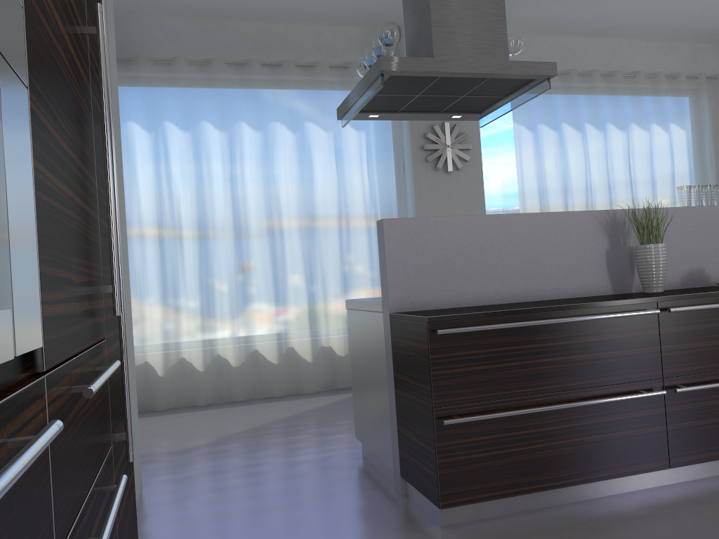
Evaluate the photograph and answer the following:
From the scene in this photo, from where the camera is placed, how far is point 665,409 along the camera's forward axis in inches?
109

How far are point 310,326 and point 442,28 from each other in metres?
3.28

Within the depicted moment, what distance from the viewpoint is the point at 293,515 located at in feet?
9.03

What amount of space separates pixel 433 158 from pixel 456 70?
9.64 ft

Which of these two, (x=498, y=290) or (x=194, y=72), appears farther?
(x=194, y=72)

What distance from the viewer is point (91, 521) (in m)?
1.35

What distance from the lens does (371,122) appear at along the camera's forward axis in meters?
6.08

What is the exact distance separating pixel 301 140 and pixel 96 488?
472 cm

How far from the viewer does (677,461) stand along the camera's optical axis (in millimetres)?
2767

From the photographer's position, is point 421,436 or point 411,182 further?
point 411,182

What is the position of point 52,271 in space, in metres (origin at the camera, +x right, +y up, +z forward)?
(-0.54, 0.00, 1.10)

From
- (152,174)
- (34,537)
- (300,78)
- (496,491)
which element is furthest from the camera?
(300,78)

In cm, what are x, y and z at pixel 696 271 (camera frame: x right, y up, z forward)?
(184, -1, 341)

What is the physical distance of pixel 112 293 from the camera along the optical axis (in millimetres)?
1714

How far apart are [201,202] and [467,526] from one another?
394cm

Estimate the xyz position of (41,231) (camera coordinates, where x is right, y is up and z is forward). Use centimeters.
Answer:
(-53, 6, 103)

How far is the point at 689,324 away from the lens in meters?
2.81

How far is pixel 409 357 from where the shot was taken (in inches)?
106

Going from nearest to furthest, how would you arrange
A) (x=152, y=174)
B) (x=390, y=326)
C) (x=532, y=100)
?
(x=390, y=326), (x=152, y=174), (x=532, y=100)

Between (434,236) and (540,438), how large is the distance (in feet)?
3.40

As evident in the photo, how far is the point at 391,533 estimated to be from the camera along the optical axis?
8.15 feet

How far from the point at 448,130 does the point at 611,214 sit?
3.06 meters

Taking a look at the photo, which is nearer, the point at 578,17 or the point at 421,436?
the point at 421,436
